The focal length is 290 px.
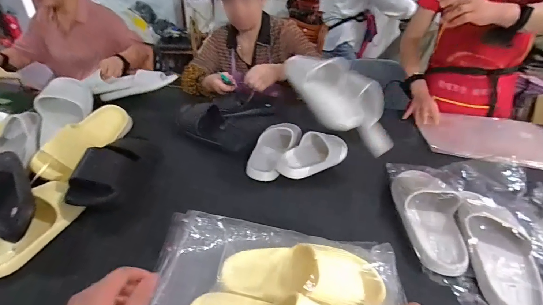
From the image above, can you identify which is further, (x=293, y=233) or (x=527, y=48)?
(x=527, y=48)

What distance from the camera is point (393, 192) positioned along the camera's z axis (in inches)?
26.37

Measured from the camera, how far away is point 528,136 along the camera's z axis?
2.941 ft

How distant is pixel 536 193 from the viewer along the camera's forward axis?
0.647 m

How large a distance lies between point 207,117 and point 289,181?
316mm

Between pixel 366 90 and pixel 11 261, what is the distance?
76.8cm

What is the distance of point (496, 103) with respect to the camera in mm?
1002

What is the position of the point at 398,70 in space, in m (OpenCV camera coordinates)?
(0.505, -0.327, 1.158)

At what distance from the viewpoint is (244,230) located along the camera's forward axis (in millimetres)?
536

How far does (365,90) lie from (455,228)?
343mm

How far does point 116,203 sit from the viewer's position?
0.633 metres

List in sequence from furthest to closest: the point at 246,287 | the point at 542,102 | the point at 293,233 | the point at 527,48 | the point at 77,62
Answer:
the point at 542,102 → the point at 77,62 → the point at 527,48 → the point at 293,233 → the point at 246,287

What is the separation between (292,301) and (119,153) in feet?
1.659

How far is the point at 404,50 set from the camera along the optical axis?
1.110 metres

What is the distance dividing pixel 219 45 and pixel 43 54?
2.994ft

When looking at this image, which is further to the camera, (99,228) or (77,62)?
(77,62)

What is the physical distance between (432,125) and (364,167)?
35.2cm

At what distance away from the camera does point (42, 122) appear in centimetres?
73.7

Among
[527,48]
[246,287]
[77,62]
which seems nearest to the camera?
[246,287]

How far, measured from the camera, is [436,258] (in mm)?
502

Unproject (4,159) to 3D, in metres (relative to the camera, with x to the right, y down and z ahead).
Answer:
(-0.518, 0.015, 0.564)

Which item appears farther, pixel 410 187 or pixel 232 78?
pixel 232 78

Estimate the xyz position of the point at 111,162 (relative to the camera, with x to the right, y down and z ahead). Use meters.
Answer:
(-0.355, 0.023, 0.643)
